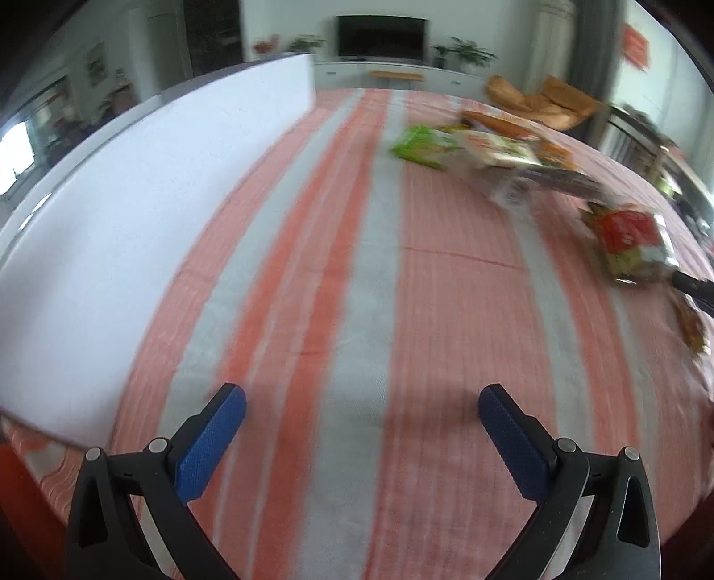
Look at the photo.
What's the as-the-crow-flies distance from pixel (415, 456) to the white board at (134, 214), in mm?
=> Straight line: 191 mm.
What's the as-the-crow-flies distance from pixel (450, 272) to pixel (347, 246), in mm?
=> Straight line: 69 mm.
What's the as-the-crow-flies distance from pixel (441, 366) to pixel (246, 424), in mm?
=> Straight line: 101 mm.
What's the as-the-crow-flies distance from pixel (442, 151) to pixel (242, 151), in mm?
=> Straight line: 191 mm.
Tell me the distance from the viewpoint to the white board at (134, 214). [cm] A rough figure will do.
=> Its depth is about 11 cm.
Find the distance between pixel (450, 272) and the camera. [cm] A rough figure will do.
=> Somewhere near 17 cm.
